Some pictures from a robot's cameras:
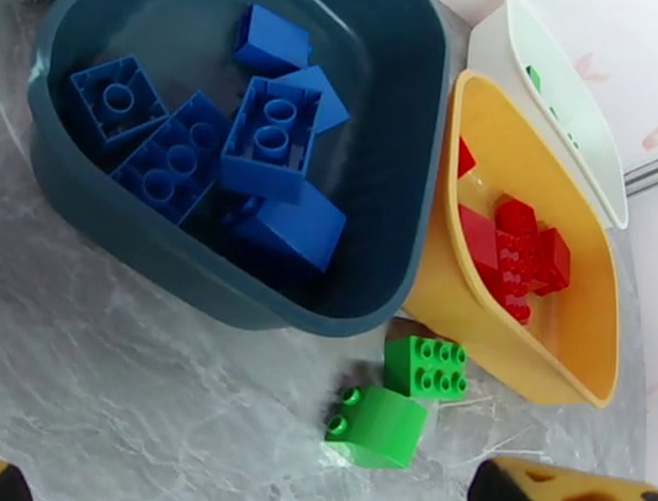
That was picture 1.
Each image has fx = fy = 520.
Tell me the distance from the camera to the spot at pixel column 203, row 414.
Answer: 198 mm
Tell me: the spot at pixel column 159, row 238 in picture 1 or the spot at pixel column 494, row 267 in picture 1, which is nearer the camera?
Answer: the spot at pixel column 159, row 238 in picture 1
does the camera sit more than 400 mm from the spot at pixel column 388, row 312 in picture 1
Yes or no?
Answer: no
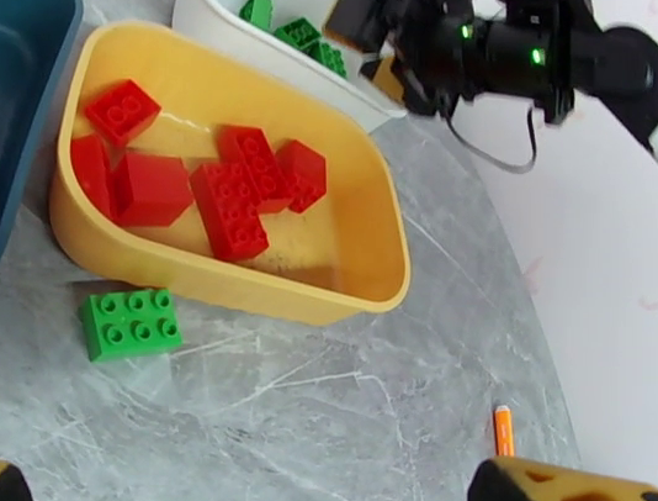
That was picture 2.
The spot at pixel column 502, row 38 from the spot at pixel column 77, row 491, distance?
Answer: 364 mm
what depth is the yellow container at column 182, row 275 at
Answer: 256 mm
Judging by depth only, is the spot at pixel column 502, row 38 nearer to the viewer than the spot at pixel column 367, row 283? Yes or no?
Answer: yes
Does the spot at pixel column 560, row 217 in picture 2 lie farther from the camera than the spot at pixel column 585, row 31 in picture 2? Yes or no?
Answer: yes
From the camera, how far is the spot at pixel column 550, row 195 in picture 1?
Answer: 380 mm
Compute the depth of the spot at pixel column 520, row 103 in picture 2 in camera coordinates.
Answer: 699 mm
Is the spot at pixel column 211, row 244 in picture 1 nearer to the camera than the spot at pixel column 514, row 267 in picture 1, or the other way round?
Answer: the spot at pixel column 211, row 244 in picture 1
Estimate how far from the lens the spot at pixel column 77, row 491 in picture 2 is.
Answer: 209 mm
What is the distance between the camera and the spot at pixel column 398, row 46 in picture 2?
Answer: 343 mm
